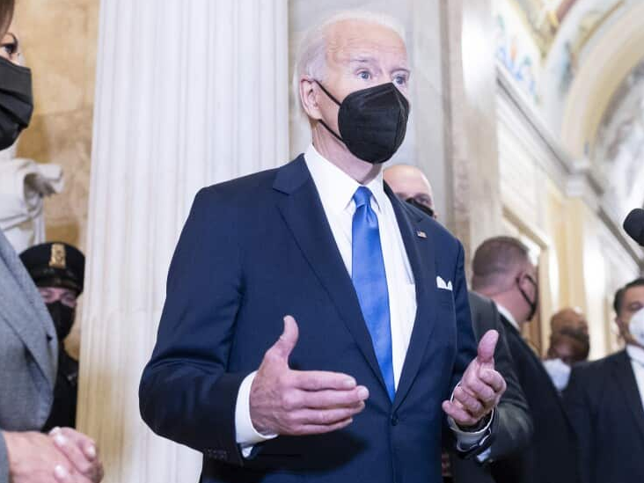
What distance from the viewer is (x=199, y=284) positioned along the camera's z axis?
236 centimetres

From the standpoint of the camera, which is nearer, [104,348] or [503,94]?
[104,348]

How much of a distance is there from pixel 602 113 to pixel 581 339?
397 inches

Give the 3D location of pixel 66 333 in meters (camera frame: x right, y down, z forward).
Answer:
(-1.04, 0.38, 4.33)

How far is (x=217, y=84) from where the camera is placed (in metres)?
3.80

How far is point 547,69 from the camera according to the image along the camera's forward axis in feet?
47.7

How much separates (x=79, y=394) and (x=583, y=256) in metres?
12.6

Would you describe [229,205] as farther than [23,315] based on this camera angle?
Yes

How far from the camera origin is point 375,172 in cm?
274

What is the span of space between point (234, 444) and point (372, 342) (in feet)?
1.41

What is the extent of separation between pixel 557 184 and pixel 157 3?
38.7ft

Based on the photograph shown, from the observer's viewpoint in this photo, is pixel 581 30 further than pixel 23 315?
Yes

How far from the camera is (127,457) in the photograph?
3455 millimetres

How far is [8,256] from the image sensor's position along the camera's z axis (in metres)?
2.11

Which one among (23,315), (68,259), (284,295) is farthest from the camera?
(68,259)

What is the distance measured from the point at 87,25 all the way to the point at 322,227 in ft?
12.3

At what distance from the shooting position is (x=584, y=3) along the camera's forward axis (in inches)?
578

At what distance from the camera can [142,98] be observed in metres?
3.85

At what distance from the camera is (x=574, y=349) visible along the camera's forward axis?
7.32m

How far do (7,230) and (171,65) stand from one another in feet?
4.54

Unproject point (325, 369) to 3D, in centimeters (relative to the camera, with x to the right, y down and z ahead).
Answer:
(1, 29, 235)

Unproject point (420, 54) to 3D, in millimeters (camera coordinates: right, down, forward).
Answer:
(467, -890, 5044)

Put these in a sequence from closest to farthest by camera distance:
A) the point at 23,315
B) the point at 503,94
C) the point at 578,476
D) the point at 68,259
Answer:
the point at 23,315 < the point at 68,259 < the point at 578,476 < the point at 503,94
